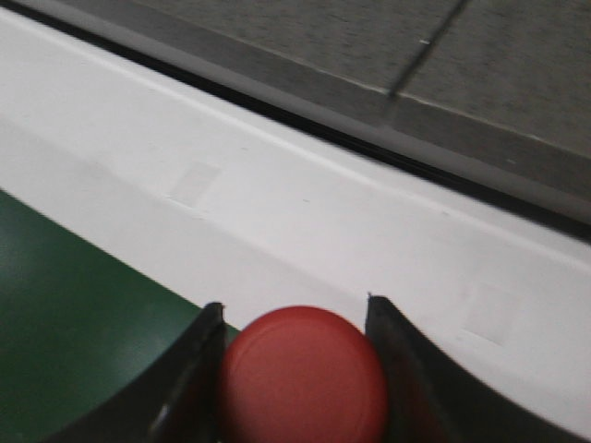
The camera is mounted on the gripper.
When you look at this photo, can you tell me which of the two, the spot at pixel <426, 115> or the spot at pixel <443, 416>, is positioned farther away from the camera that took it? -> spot at pixel <426, 115>
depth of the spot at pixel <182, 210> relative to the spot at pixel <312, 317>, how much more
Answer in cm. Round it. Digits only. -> 30
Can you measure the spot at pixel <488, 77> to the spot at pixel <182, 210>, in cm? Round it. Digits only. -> 26
